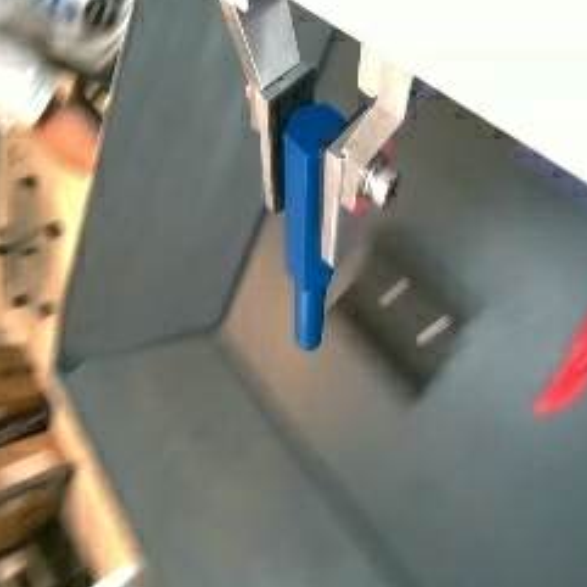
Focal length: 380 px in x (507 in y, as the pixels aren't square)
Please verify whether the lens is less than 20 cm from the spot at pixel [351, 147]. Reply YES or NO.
YES
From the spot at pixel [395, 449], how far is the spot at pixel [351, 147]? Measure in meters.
approx 0.372 m
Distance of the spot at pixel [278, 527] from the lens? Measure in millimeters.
455 mm.
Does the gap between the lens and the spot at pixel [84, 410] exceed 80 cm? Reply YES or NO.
NO
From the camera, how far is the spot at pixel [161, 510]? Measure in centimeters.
Maybe 46.7 cm.
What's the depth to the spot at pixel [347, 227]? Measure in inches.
Looks like 4.9 in.
